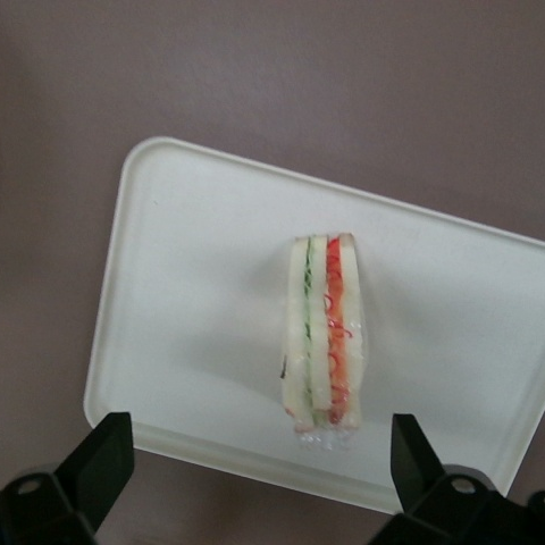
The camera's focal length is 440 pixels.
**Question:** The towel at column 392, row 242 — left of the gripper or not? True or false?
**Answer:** not in view

